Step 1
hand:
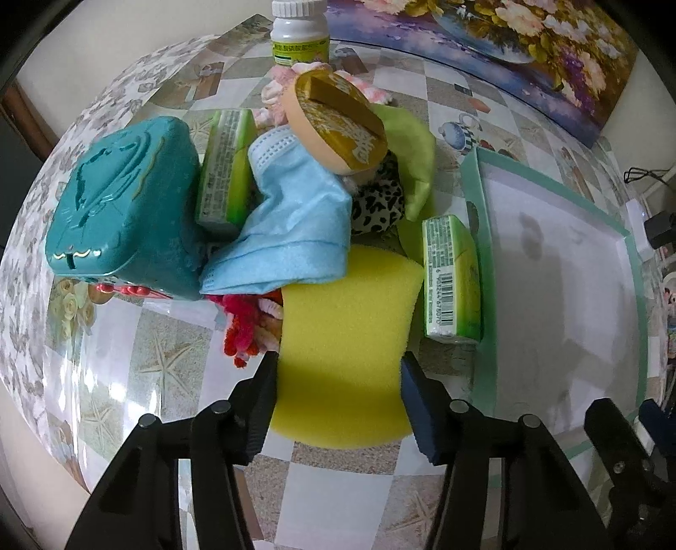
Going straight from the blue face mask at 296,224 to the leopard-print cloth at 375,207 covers two inches.
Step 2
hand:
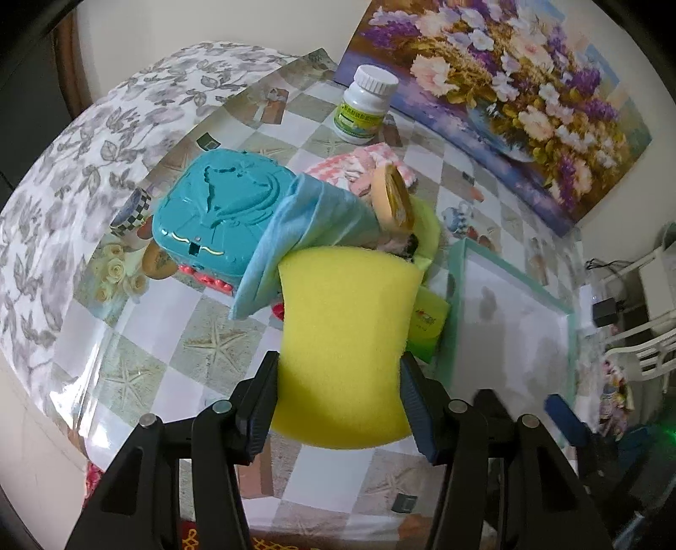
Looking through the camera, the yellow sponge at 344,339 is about four inches away.
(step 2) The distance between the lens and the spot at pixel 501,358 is ten inches.
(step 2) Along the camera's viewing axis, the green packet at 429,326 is nine inches out.
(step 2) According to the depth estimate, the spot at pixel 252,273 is five inches from the camera.
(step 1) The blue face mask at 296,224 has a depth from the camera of four inches.
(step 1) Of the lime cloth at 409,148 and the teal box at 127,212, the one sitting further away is the lime cloth.
